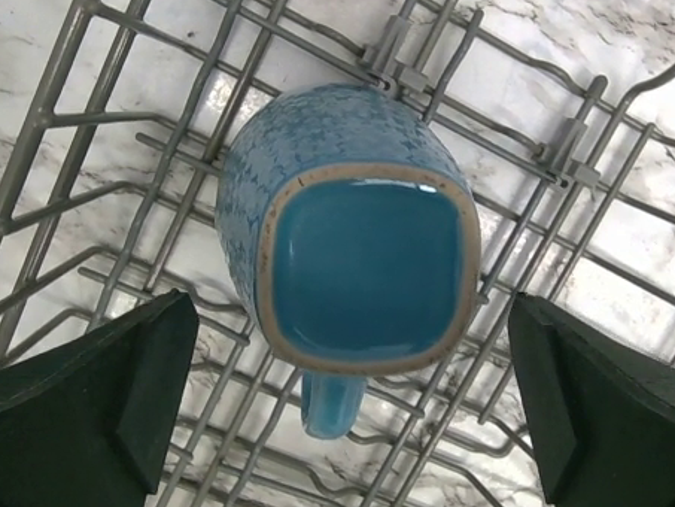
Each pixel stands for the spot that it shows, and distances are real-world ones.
The vector from the spot at [513, 278] to the spot at [637, 404] has a length of 18 cm.
Measured point to point, the spot at [30, 2] and the spot at [397, 126] are 16 cm apart.
Between the spot at [637, 404] and the spot at [465, 273], the one closer to the camera is the spot at [637, 404].
